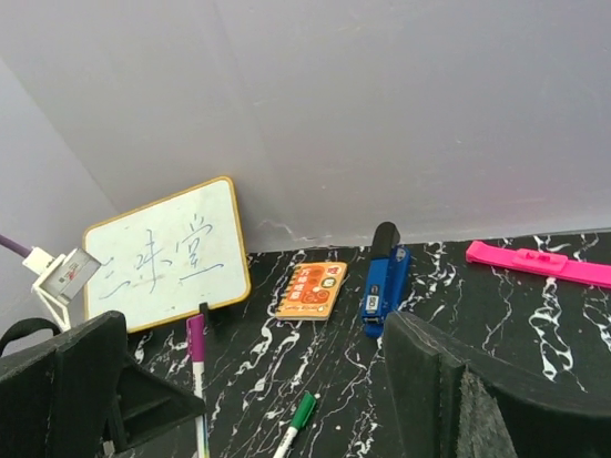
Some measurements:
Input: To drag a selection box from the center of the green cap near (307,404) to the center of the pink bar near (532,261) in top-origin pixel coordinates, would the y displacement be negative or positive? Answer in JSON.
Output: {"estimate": "negative"}
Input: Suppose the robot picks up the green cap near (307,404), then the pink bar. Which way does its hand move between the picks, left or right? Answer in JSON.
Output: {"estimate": "right"}
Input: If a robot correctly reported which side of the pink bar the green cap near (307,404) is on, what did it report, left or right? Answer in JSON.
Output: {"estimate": "left"}
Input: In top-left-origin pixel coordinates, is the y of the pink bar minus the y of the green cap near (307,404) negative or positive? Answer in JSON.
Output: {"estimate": "negative"}
